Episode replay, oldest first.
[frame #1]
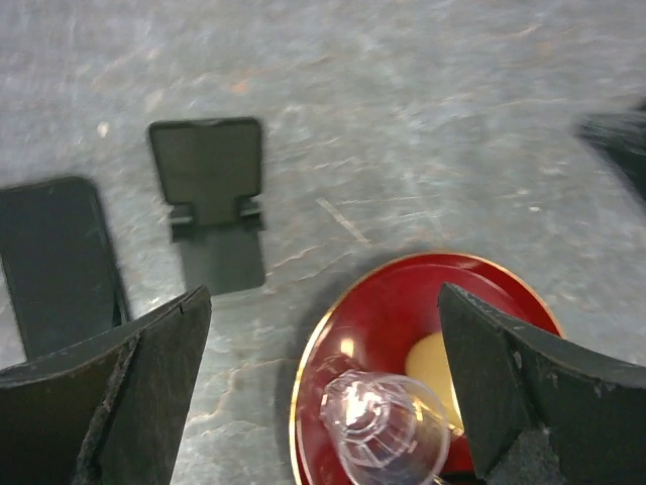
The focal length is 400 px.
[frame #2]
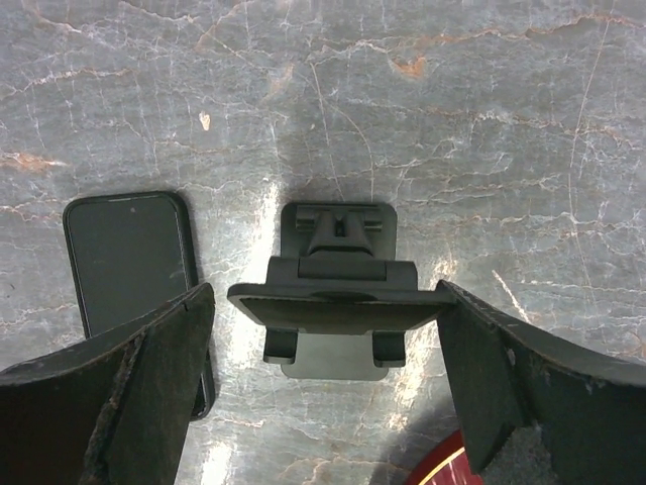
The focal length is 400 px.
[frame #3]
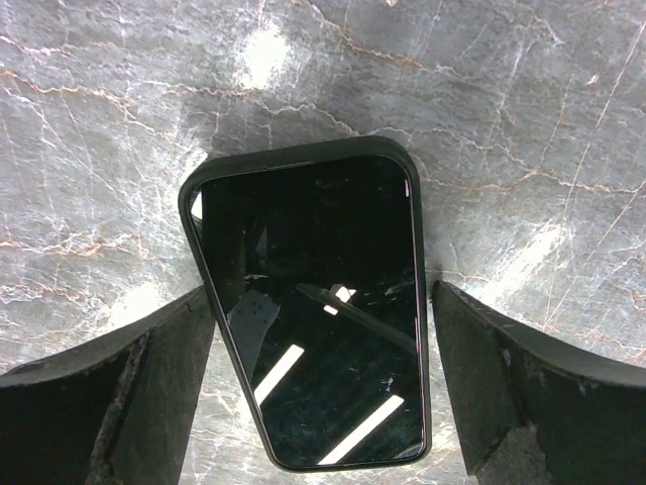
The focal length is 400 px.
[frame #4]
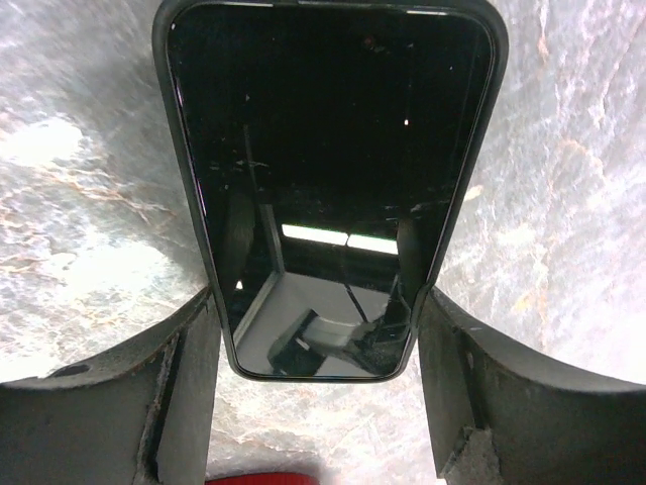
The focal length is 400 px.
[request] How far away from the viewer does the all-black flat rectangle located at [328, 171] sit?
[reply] The camera sees the all-black flat rectangle located at [328, 171] at a depth of 0.101 m.
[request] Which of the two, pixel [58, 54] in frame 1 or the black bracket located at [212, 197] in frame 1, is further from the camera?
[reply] Ranking pixel [58, 54] in frame 1 and the black bracket located at [212, 197] in frame 1 by depth, the farther comes out as pixel [58, 54] in frame 1.
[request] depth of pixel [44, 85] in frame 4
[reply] The distance between the lens and pixel [44, 85] in frame 4 is 0.088 m.
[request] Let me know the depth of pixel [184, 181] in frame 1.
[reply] The camera is separated from pixel [184, 181] in frame 1 by 0.255 m.
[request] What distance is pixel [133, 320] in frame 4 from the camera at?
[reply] The depth of pixel [133, 320] in frame 4 is 0.146 m.
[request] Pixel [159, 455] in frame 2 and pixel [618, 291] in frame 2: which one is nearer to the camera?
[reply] The nearer to the camera, of pixel [159, 455] in frame 2 and pixel [618, 291] in frame 2, is pixel [159, 455] in frame 2.
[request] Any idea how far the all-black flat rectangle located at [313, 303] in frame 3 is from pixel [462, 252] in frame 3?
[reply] The all-black flat rectangle located at [313, 303] in frame 3 and pixel [462, 252] in frame 3 are 0.057 m apart.
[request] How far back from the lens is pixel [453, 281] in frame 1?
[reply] Along the camera's viewing axis, pixel [453, 281] in frame 1 is 0.406 m out.
